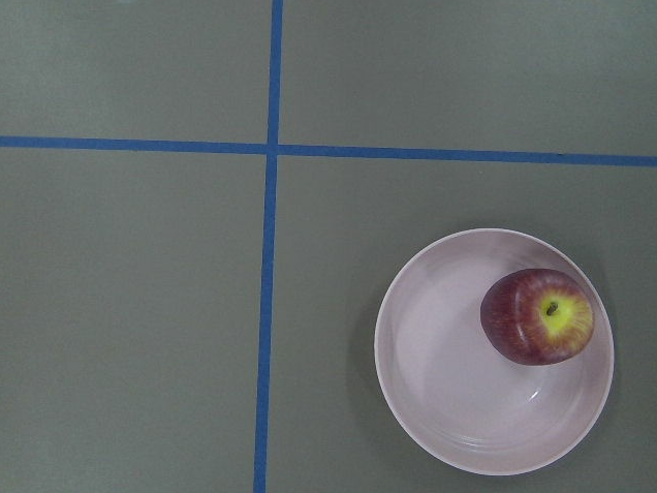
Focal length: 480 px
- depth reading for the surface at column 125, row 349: 41.4 centimetres.
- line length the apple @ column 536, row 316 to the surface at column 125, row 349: 33.7 centimetres.
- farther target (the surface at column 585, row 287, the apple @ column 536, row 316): The surface at column 585, row 287.
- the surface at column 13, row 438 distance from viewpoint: 40.2 centimetres.
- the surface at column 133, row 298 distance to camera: 42.0 centimetres.
